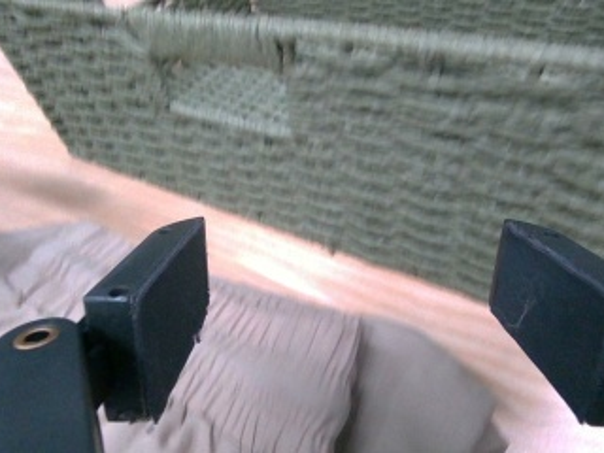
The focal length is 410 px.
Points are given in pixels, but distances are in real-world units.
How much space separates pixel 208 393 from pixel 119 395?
0.127 meters

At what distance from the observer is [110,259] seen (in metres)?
0.249

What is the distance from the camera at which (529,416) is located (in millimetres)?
158

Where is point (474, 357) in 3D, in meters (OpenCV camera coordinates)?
(0.075, 0.057, 0.176)

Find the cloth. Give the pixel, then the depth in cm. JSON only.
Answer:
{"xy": [278, 376], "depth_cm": 18.5}

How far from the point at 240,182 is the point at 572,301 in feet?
0.590

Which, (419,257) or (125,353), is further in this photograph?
(419,257)

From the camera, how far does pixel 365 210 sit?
18.9 centimetres

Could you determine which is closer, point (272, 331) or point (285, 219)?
point (272, 331)

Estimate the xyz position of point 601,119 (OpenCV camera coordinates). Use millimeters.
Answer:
(82, -29, 111)

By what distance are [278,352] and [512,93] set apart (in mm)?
143

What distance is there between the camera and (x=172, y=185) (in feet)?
0.899

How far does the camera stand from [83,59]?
0.231 m

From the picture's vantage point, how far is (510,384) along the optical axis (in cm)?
16.7

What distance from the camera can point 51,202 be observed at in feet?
0.972

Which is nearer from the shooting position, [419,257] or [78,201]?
[419,257]

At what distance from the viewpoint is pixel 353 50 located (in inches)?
5.42

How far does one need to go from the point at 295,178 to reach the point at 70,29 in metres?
0.145
